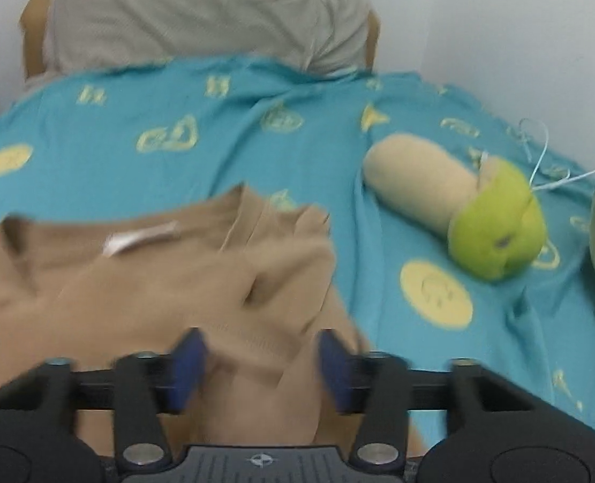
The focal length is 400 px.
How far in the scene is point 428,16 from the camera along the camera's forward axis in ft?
3.256

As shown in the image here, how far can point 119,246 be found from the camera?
0.245 meters

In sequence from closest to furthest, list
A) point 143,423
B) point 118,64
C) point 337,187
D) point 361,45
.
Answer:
point 143,423 < point 337,187 < point 118,64 < point 361,45

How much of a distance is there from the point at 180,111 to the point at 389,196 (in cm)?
28.1

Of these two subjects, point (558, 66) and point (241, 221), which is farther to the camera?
point (558, 66)

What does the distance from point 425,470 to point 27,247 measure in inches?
10.15

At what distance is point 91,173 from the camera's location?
0.337m

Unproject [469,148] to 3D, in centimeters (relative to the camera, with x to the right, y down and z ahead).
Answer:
(26.7, -14.2, 56.1)

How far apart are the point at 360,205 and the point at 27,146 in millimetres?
363

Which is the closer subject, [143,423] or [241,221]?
[143,423]

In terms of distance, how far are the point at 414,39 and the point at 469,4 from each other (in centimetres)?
20.8

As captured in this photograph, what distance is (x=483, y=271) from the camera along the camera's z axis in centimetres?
30.9

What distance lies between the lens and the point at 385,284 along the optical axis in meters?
0.278

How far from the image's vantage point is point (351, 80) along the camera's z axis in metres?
0.733

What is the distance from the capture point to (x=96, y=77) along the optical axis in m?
0.535

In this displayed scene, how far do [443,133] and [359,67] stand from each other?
290mm

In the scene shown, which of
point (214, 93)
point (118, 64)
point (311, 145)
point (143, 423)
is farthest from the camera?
point (118, 64)

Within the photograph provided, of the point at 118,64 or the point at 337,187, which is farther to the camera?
the point at 118,64

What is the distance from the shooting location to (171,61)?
621 millimetres

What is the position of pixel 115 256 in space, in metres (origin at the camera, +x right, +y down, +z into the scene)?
(-0.114, 0.010, 0.234)

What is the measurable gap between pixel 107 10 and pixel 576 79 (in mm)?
948

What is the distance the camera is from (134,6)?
1.899 feet

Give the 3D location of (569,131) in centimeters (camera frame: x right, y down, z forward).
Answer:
(60.4, -23.7, 70.2)
